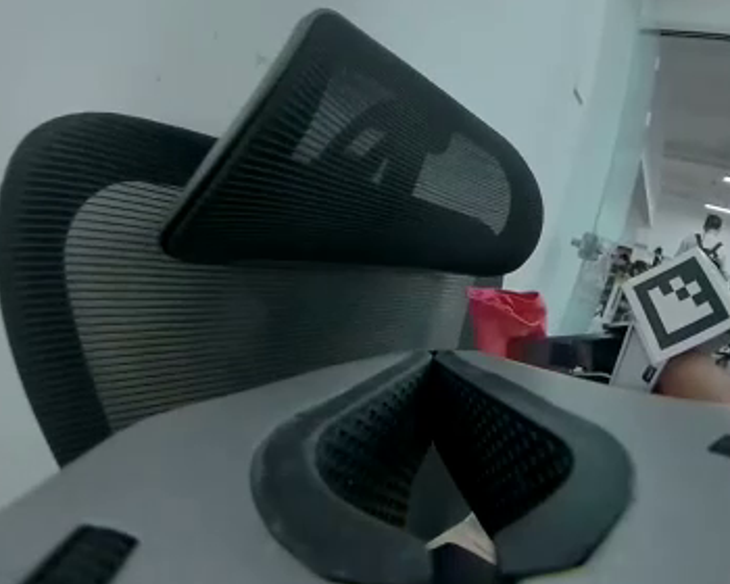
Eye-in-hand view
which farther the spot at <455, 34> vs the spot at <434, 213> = The spot at <455, 34>.
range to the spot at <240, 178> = 12.9 centimeters.
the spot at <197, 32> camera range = 19.7 centimeters.
